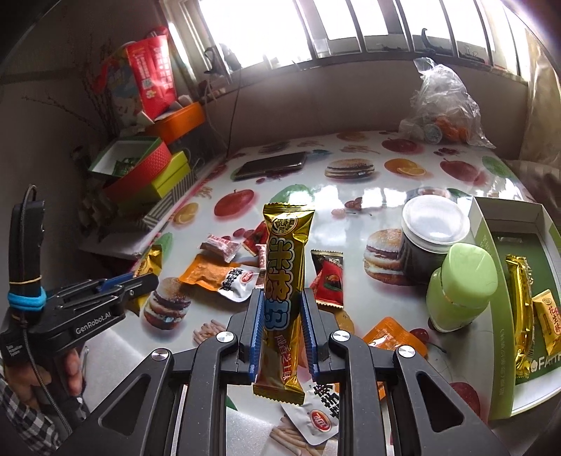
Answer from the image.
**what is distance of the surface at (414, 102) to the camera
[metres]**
0.350

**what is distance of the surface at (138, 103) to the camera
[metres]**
0.446

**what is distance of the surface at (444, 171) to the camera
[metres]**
0.285

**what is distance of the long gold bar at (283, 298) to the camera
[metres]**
0.117

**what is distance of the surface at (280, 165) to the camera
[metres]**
0.440

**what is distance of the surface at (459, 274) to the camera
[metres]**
0.109

